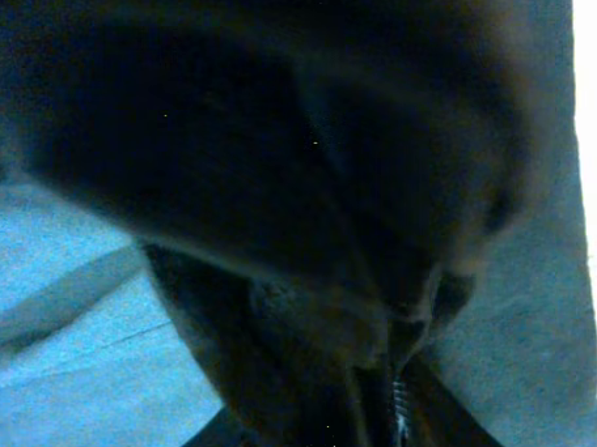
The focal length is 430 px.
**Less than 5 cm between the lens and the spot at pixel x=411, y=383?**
No

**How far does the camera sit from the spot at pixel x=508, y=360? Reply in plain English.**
It's roughly 13.9 cm from the lens.

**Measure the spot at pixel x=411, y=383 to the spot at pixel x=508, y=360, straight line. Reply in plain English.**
Approximately 8.8 cm.

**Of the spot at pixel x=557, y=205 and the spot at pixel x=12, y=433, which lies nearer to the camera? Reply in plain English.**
I'd say the spot at pixel x=557, y=205.

